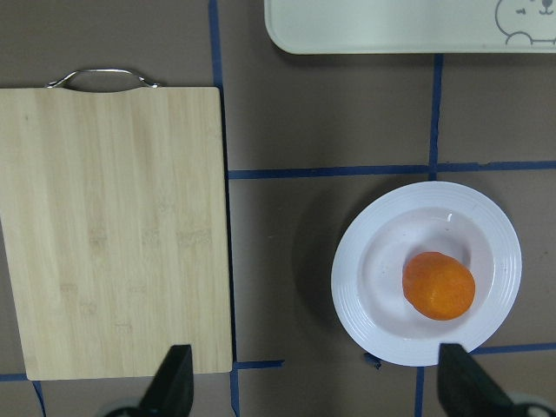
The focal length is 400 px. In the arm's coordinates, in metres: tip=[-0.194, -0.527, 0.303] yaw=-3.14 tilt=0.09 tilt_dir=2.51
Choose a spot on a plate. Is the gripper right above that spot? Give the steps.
Plate: pixel (437, 216)
Going straight down, the gripper lands at: (273, 215)
Offset right in the image ≈ 0.187 m
Offset up in the image ≈ -0.004 m
Image right, in the arm's axes = (cos(yaw), sin(yaw)) = (cos(-3.14), sin(-3.14)) = (-1.000, -0.002)
Image up, in the arm's axes = (-sin(yaw), cos(yaw)) = (0.002, -1.000)
Move = offset right × image right + offset up × image up = 0.187 × (-1.000, -0.002) + (-0.004) × (0.002, -1.000) = (-0.187, 0.004) m
Goal = tip + move = (-0.194, -0.527) + (-0.187, 0.004) = (-0.381, -0.523) m
Distance to move = √((-0.187)² + 0.004²) = 0.187 m
Lined up (within 0.02 m)? 0.187 ≥ 0.02, so no
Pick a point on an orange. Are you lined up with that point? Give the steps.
Orange: pixel (439, 286)
Going straight down, the gripper lands at: (273, 215)
Offset right in the image ≈ 0.170 m
Offset up in the image ≈ -0.069 m
Image right, in the arm's axes = (cos(yaw), sin(yaw)) = (cos(-3.14), sin(-3.14)) = (-1.000, -0.002)
Image up, in the arm's axes = (-sin(yaw), cos(yaw)) = (0.002, -1.000)
Move = offset right × image right + offset up × image up = 0.170 × (-1.000, -0.002) + (-0.069) × (0.002, -1.000) = (-0.170, 0.069) m
Goal = tip + move = (-0.194, -0.527) + (-0.170, 0.069) = (-0.364, -0.458) m
Distance to move = √((-0.170)² + 0.069²) = 0.183 m
Lined up (within 0.02 m)? 0.183 ≥ 0.02, so no
